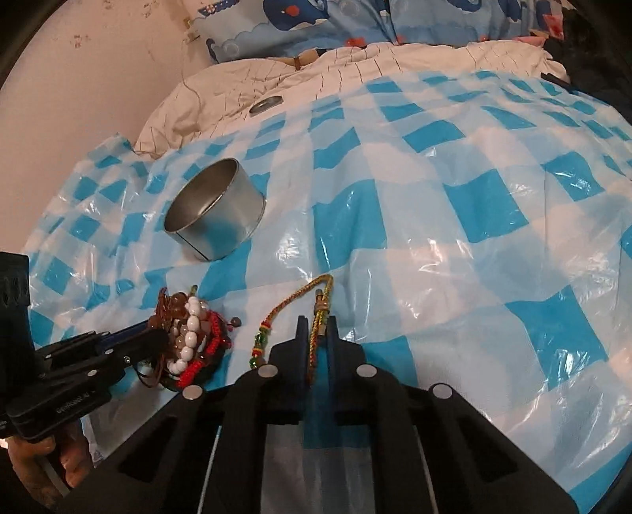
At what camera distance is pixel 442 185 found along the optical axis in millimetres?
157

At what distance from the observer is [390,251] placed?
0.135 metres

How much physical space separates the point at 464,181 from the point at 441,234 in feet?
0.200

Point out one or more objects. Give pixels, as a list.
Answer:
- whale-print pillow (355, 23)

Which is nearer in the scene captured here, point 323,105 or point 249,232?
point 249,232

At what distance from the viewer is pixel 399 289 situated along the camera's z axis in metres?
0.122

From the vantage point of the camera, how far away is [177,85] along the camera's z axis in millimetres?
631

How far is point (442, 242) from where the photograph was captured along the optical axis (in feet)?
0.440

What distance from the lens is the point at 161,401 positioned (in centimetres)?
12.9

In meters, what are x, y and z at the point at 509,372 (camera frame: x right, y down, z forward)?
(0.080, 0.044, 0.070)

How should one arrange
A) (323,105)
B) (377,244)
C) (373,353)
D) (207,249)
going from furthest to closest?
(323,105) > (207,249) > (377,244) > (373,353)

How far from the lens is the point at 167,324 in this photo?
14.5 centimetres

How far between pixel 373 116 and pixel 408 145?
4.42 inches

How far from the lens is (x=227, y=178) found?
241 mm

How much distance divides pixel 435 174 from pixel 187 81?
0.998m

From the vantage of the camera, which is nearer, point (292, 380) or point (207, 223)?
point (292, 380)

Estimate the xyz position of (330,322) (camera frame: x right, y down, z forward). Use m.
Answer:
(0.006, 0.027, 0.115)

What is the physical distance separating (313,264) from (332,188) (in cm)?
6.4
